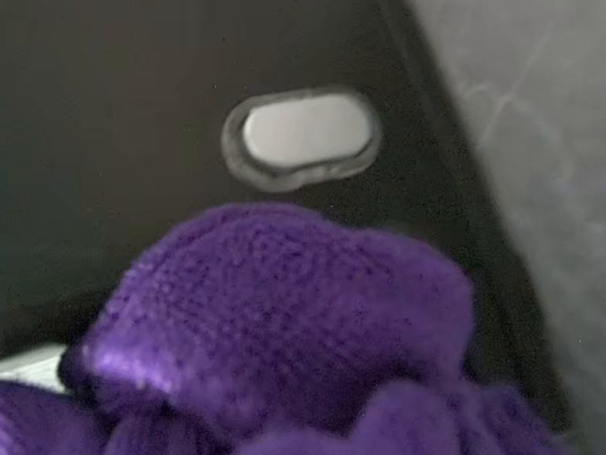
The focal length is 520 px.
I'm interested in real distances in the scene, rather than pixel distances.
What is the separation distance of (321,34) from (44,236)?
7.5 centimetres

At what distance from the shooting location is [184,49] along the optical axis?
0.106 metres

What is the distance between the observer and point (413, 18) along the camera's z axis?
132 millimetres

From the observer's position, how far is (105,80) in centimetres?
9.8

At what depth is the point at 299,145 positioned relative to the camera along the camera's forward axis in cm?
11.0

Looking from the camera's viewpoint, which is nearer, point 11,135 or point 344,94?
point 11,135

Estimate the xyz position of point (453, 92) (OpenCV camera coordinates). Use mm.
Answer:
(35, -31, 127)

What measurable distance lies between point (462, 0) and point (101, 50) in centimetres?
8.1

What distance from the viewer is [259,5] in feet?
0.385

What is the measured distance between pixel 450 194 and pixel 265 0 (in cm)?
5.9

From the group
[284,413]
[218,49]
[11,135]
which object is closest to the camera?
[284,413]

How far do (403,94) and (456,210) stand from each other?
0.028 m

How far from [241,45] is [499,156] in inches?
2.41

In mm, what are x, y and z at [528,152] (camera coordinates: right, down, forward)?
(46, -15, 116)

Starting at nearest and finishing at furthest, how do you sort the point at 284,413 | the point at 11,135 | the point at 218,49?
1. the point at 284,413
2. the point at 11,135
3. the point at 218,49

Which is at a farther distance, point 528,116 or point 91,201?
point 528,116

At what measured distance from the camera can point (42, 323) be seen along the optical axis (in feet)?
0.275

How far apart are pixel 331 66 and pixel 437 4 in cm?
3.0

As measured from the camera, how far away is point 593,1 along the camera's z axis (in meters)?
0.097

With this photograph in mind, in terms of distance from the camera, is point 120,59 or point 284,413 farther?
point 120,59

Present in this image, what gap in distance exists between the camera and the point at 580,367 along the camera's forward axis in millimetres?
118

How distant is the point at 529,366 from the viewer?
0.119 metres

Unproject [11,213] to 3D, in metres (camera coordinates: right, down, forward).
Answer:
(-0.051, -0.002, 0.085)
